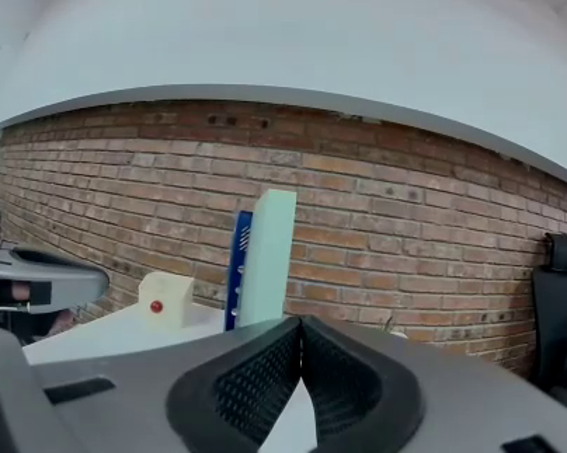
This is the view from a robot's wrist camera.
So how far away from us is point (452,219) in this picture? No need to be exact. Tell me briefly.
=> Roughly 60 centimeters.
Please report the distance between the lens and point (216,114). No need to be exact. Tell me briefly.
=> That's 69 centimeters.
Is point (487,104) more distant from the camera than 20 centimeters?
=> yes
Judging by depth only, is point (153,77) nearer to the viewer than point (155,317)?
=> no
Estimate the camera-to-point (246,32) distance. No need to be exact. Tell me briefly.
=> I'd say 54 centimeters.
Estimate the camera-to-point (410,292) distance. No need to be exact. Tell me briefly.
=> The camera is 61 centimeters from point (410,292).
